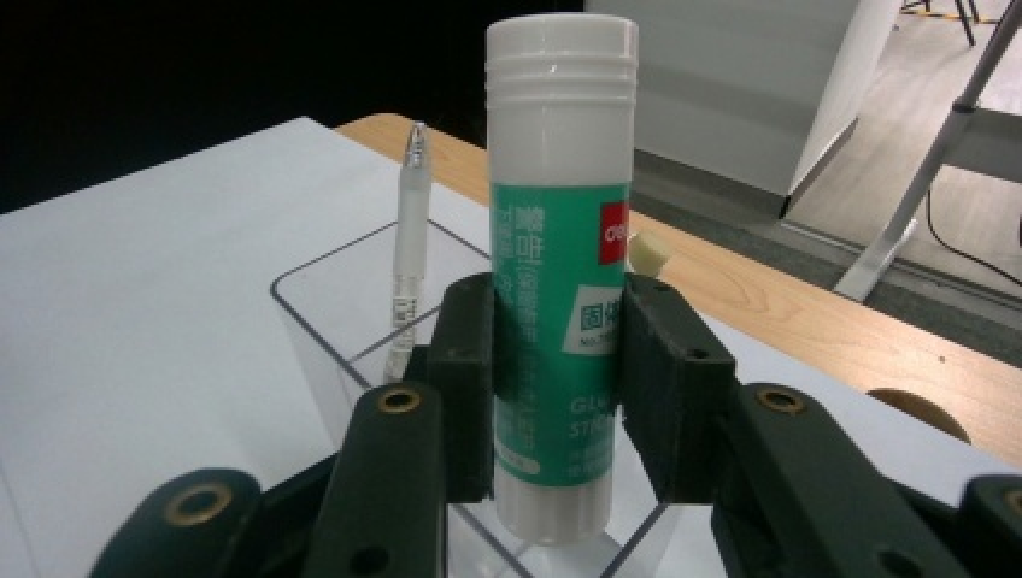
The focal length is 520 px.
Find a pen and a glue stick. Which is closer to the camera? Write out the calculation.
Pen: at (415, 167), depth ≈ 18.2 cm
Glue stick: at (562, 56), depth ≈ 7.9 cm
Compare the depths: 7.9 < 18.2
Answer: glue stick
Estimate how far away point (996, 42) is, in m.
1.051
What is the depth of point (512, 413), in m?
0.097
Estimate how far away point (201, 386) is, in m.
0.261
